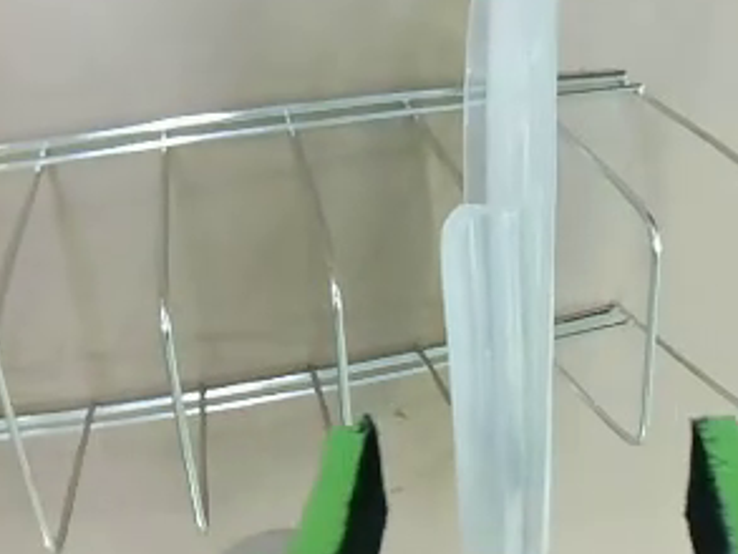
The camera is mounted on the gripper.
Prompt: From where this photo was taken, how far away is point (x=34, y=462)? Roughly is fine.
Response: 0.30 meters

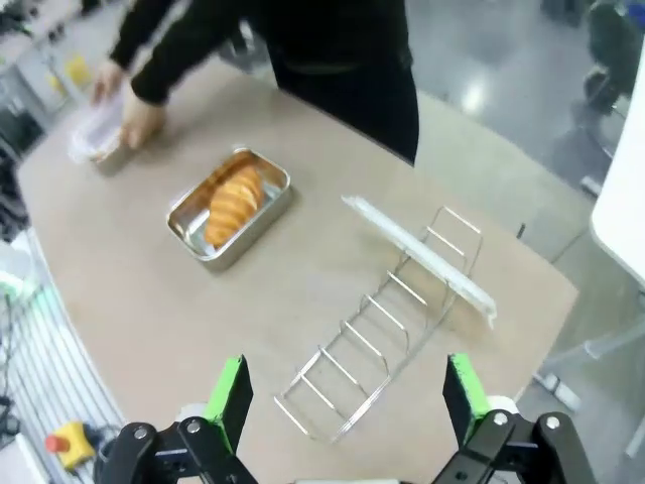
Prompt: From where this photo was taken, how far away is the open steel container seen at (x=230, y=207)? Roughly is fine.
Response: 0.54 meters

